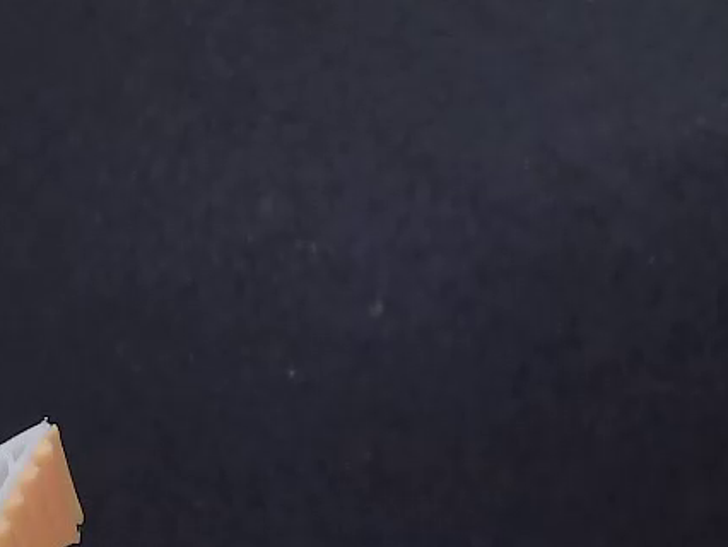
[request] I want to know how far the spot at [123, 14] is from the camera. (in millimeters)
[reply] Roughly 418 millimeters from the viewpoint.
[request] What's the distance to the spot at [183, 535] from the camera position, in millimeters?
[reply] It's 306 millimeters away.
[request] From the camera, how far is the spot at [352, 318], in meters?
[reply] About 0.329 meters.
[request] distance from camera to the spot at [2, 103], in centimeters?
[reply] 41.0 centimeters from the camera.
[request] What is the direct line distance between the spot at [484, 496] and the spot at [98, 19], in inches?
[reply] Around 11.2 inches, point to point.
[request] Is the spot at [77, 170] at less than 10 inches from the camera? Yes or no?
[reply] no
